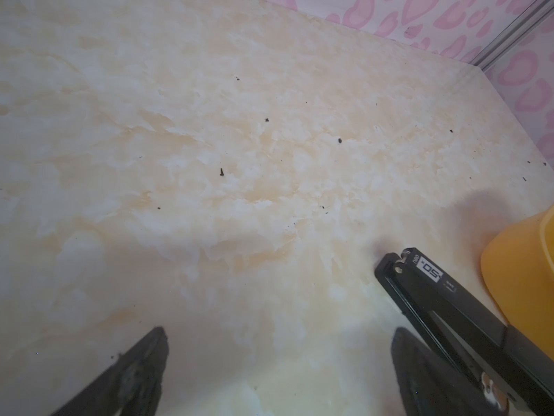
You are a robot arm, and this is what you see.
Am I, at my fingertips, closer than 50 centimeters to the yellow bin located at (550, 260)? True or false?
true
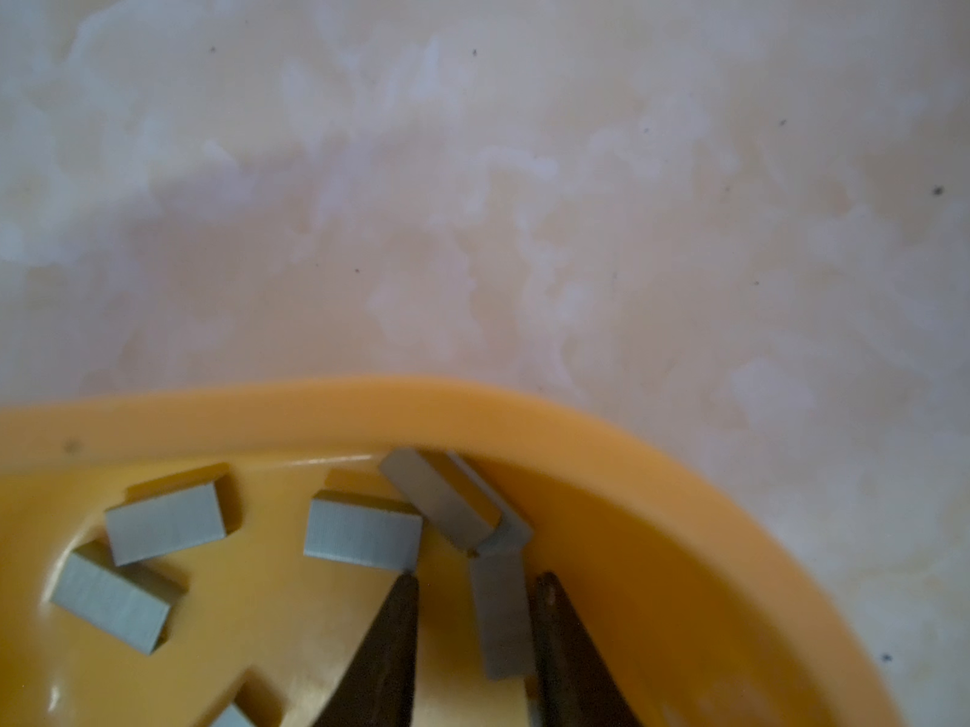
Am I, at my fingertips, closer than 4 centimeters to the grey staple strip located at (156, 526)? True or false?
false
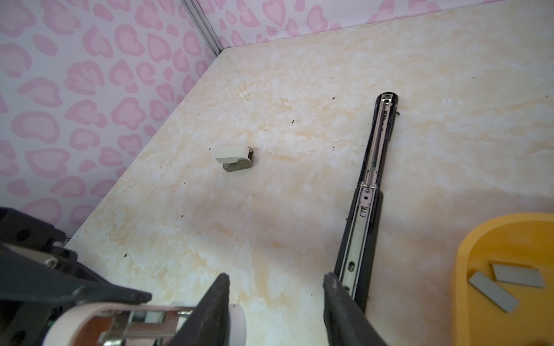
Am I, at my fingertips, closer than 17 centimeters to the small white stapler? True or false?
false
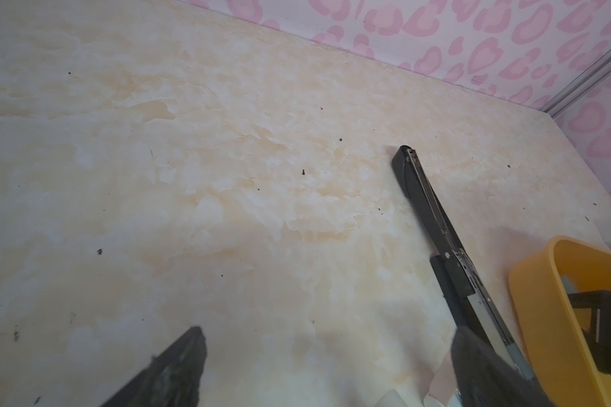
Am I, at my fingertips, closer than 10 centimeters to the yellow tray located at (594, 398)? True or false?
false
